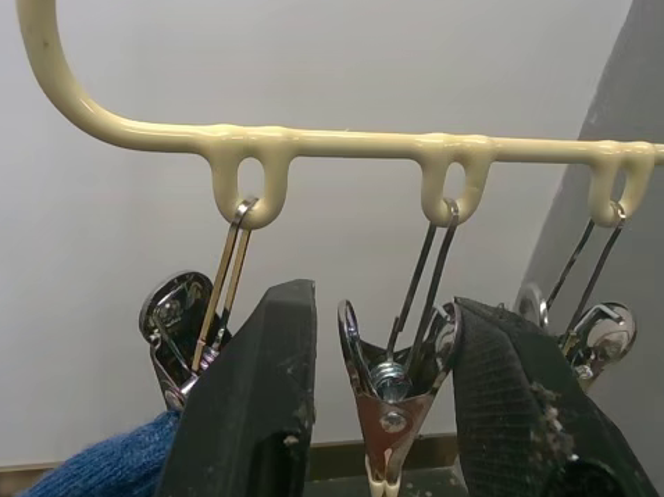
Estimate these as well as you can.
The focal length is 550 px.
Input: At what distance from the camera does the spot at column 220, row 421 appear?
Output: ~6.4 centimetres
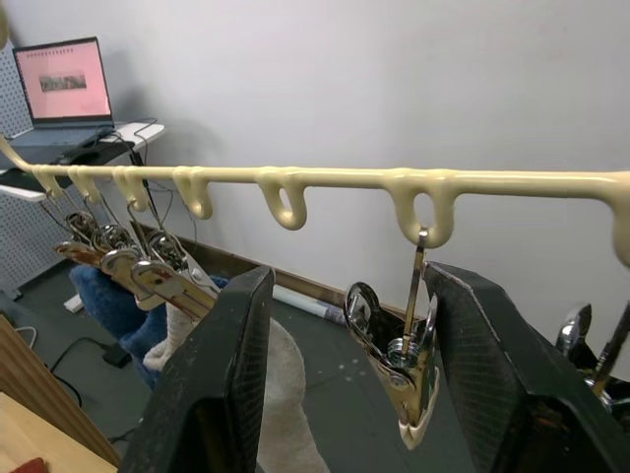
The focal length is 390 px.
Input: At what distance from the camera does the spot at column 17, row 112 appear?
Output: ~123.4 centimetres
